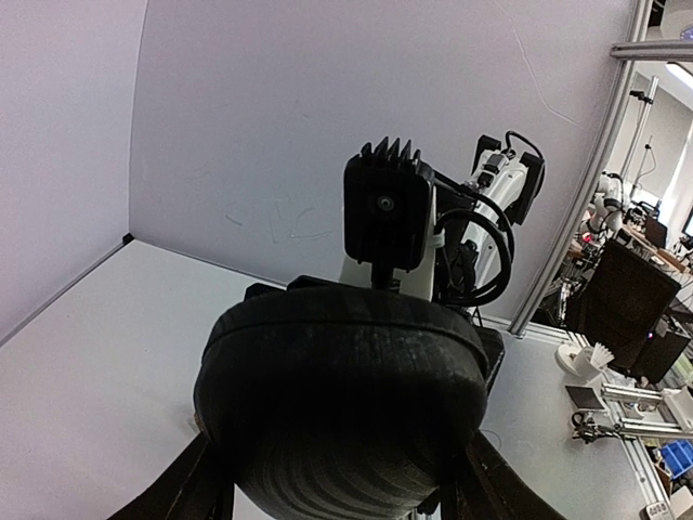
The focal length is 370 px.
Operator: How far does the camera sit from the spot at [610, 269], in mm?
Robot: Looks like 1653 mm.
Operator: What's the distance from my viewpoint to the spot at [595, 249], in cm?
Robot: It's 215 cm away.
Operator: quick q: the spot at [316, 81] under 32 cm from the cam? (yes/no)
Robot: no
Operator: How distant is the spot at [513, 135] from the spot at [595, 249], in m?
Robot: 2.08 m or so.
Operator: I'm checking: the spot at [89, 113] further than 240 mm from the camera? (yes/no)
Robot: yes
